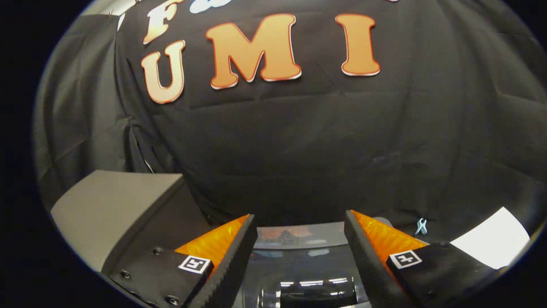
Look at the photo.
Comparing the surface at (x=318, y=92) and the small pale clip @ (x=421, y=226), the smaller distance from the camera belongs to the surface at (x=318, y=92).
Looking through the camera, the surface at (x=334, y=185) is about 0.871 metres away.
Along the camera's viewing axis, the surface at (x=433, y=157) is 0.675 metres out.
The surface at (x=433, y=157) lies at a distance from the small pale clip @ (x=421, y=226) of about 0.604 metres.
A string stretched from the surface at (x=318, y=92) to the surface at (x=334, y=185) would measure 0.517 metres.
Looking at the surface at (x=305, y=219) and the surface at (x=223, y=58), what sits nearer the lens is the surface at (x=223, y=58).
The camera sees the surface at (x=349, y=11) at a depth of 0.491 metres.
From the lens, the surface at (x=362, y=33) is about 0.528 metres away.
